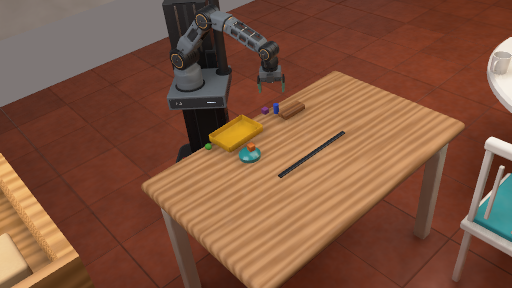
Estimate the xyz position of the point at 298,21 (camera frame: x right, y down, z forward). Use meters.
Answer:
(0.465, -1.340, 5.087)

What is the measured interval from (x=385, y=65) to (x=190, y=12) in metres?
2.327

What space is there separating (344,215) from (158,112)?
97.44 inches

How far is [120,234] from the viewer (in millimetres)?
2848

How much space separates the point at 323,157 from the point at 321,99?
469mm

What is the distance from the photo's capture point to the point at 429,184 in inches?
93.16

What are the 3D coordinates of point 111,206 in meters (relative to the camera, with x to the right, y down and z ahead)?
(-0.947, 0.410, 3.049)

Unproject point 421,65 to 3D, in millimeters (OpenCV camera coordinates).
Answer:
(1465, -695, 4118)

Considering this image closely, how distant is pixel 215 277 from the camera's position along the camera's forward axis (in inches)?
99.89

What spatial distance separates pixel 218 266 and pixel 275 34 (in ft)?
9.708

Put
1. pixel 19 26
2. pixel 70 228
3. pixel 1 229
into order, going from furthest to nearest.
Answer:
pixel 19 26 → pixel 70 228 → pixel 1 229

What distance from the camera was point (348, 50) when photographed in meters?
4.459

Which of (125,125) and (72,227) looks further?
(125,125)

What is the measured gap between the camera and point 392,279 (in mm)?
2429

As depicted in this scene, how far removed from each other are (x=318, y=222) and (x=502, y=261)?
4.324ft

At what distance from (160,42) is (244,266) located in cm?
380.6

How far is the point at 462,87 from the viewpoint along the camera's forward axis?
3786mm

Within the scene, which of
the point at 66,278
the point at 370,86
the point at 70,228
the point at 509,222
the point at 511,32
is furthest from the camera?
the point at 511,32

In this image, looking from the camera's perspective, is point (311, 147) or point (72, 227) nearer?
point (311, 147)

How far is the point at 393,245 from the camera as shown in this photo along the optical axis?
2.601 m

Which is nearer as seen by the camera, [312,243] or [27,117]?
[312,243]

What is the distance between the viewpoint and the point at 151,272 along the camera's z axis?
260.2 cm

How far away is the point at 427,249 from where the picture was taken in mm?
2559
